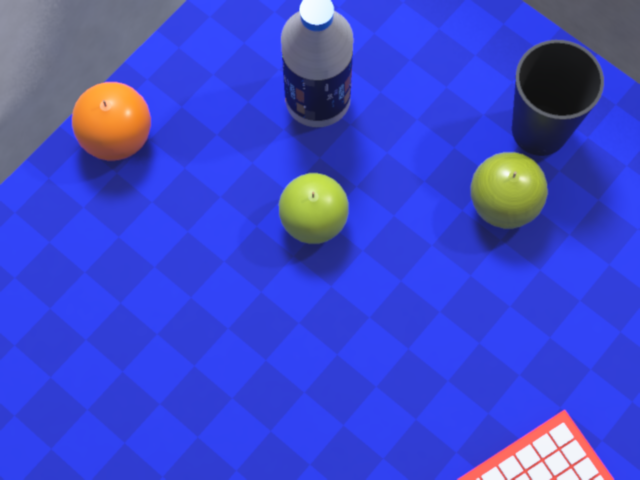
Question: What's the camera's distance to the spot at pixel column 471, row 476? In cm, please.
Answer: Around 113.5 cm

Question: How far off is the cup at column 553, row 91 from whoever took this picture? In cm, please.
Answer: Around 124.5 cm

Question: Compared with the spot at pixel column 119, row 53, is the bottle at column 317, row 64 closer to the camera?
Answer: Yes

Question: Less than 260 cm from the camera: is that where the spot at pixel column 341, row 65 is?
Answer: Yes

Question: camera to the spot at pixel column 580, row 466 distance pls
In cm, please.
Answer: Around 113.5 cm

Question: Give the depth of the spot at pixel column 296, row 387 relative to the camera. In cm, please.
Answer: Around 117.8 cm

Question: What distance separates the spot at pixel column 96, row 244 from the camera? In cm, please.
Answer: Around 122.6 cm

